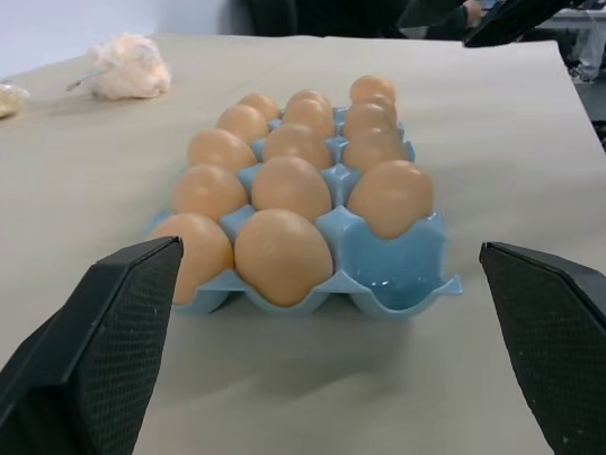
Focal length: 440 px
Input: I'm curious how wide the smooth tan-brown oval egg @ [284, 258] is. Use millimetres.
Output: 33 millimetres
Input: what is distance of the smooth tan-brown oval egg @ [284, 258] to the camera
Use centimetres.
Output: 15 centimetres
